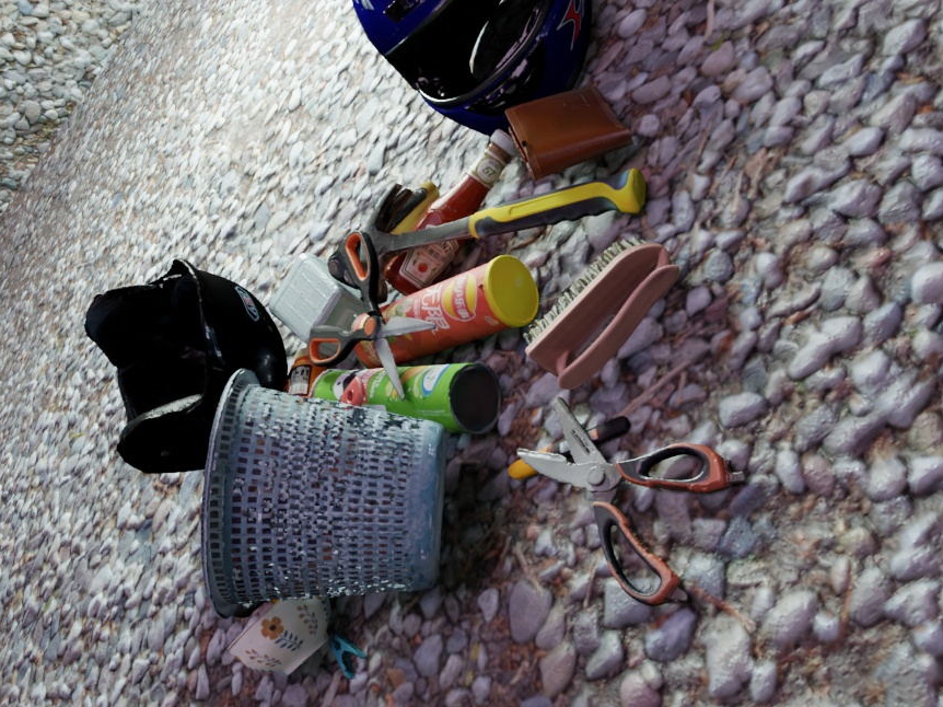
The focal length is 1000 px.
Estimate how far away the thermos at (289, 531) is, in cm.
105.8
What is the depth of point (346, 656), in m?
0.985
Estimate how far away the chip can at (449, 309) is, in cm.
104.2
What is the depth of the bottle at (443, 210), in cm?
110.7
